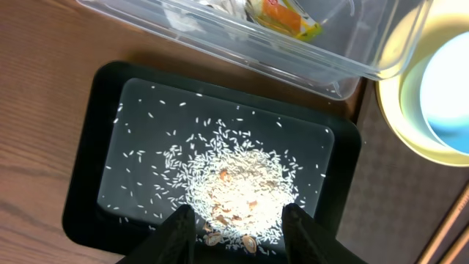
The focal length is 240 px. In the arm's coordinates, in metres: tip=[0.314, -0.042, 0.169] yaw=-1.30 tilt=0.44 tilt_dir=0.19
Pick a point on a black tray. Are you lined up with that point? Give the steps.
Black tray: at (93, 227)
Spot straight below the gripper: (228, 159)
Error right in the image ≈ -0.149 m
Error up in the image ≈ -0.077 m
Image right, in the arm's axes = (cos(yaw), sin(yaw)) = (cos(-1.30), sin(-1.30)) = (0.267, -0.964)
Image up, in the arm's axes = (-sin(yaw), cos(yaw)) = (0.964, 0.267)
Move = error right × image right + error up × image up = -0.149 × (0.267, -0.964) + (-0.077) × (0.964, 0.267) = (-0.114, 0.123) m
New position = tip + move = (0.314, -0.042) + (-0.114, 0.123) = (0.200, 0.081) m
Length of the move = √((-0.114)² + 0.123²) = 0.168 m
Lined up (within 0.02 m)? 0.168 ≥ 0.02, so no
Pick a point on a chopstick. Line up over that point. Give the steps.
Chopstick: at (442, 228)
Spot straight below the gripper: (228, 159)
Error right in the image ≈ 0.250 m
Error up in the image ≈ -0.079 m
Image right, in the arm's axes = (cos(yaw), sin(yaw)) = (cos(-1.30), sin(-1.30)) = (0.267, -0.964)
Image up, in the arm's axes = (-sin(yaw), cos(yaw)) = (0.964, 0.267)
Move = error right × image right + error up × image up = 0.250 × (0.267, -0.964) + (-0.079) × (0.964, 0.267) = (-0.009, -0.262) m
New position = tip + move = (0.314, -0.042) + (-0.009, -0.262) = (0.305, -0.304) m
Length of the move = √((-0.009)² + (-0.262)²) = 0.262 m
Lined up before moving (within 0.02 m)? 0.262 ≥ 0.02, so no
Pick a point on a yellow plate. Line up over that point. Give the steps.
Yellow plate: at (447, 24)
Spot straight below the gripper: (228, 159)
Error right in the image ≈ 0.240 m
Error up in the image ≈ 0.152 m
Image right, in the arm's axes = (cos(yaw), sin(yaw)) = (cos(-1.30), sin(-1.30)) = (0.267, -0.964)
Image up, in the arm's axes = (-sin(yaw), cos(yaw)) = (0.964, 0.267)
Move = error right × image right + error up × image up = 0.240 × (0.267, -0.964) + 0.152 × (0.964, 0.267) = (0.211, -0.191) m
New position = tip + move = (0.314, -0.042) + (0.211, -0.191) = (0.525, -0.233) m
Length of the move = √(0.211² + (-0.191)²) = 0.285 m
Lined up before moving (within 0.02 m)? 0.285 ≥ 0.02, so no
